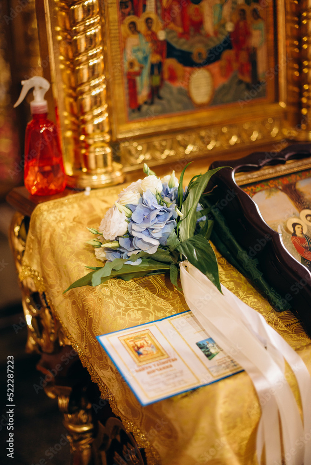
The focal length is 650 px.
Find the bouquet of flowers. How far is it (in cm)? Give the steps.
Position in the image: (154, 230)
Opposite edges: (66, 290), (219, 168)
Size in the image = √((219 - 66)² + (290 - 168)²) = 196 px
Physical size ≈ 35.5 cm
Distance = focal length · physical size / size in the image = 650 · 35.5 / 196 = 117.7 cm
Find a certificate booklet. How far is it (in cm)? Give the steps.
Position in the image: (167, 356)
Opposite edges: (105, 351), (241, 368)
Size in the image = √((241 - 105)² + (368 - 351)²) = 137 px
Physical size ≈ 21.7 cm
Distance = focal length · physical size / size in the image = 650 · 21.7 / 137 = 103.0 cm
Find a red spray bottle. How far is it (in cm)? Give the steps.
Position in the image: (41, 144)
Opposite edges: (34, 76), (46, 195)
Size in the image = √((46 - 34)² + (195 - 76)²) = 120 px
Physical size ≈ 26.9 cm
Distance = focal length · physical size / size in the image = 650 · 26.9 / 120 = 145.7 cm
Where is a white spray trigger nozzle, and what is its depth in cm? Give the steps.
Position in the image: (37, 94)
Opposite edges: (34, 76), (36, 113)
Size in the image = √((36 - 34)² + (113 - 76)²) = 37 px
Physical size ≈ 8.3 cm
Distance = focal length · physical size / size in the image = 650 · 8.3 / 37 = 145.8 cm
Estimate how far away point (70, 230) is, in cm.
135.5
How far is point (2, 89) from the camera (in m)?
1.767
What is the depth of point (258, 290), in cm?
119.2
